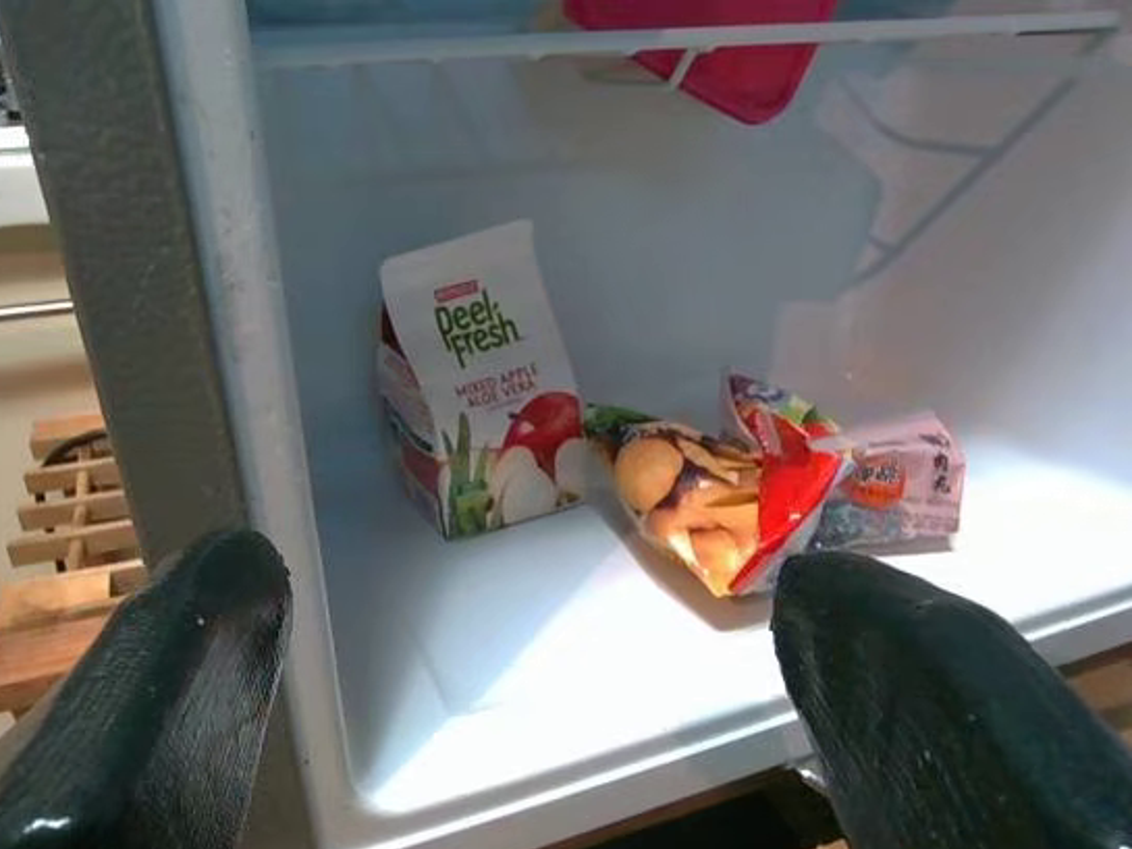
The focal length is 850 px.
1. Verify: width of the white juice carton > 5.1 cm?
Yes
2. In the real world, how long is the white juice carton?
11.7 cm.
